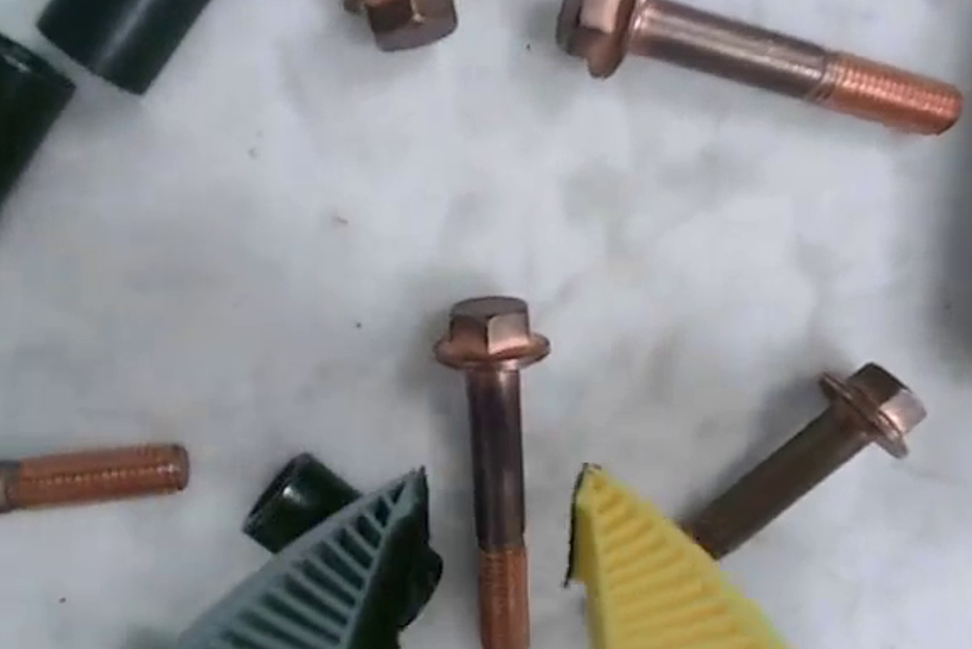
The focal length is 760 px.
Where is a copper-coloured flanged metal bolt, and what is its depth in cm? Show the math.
Position in the image: (872, 407)
Endpoints: (744, 542), (897, 380)
Span in pixels = √((897 - 744)² + (542 - 380)²) = 223 px
Physical span ≈ 4.2 cm
Depth = focal length · physical span / span in pixels = 760 · 4.2 / 223 = 14.3 cm
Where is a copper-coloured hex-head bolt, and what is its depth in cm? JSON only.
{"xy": [608, 17], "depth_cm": 11.9}
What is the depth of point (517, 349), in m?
0.129
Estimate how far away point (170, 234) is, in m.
0.131
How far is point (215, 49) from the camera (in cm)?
12.6
